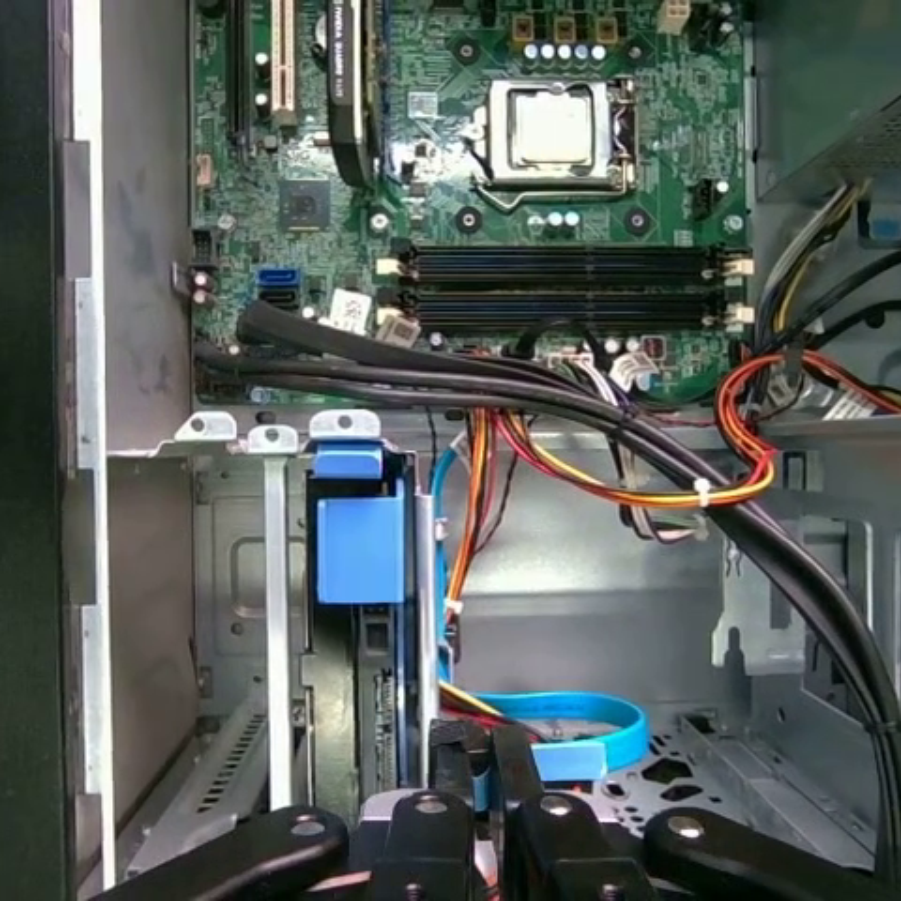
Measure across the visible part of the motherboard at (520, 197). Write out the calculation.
Physical span ≈ 24.2 cm
Endpoints: (194, 190), (746, 202)
Span in the image = √((746 - 194)² + (202 - 190)²) = 552 px
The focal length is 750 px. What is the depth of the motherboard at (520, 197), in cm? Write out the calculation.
Depth = focal length · physical span / span in the image = 750 · 24.2 / 552 = 32.9 cm
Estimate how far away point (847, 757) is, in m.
0.26
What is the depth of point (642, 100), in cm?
32.6
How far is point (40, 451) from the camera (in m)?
0.16
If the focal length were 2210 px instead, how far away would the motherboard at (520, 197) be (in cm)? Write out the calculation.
Depth = focal length · physical span / span in the image = 2210 · 24.2 / 552 = 96.9 cm
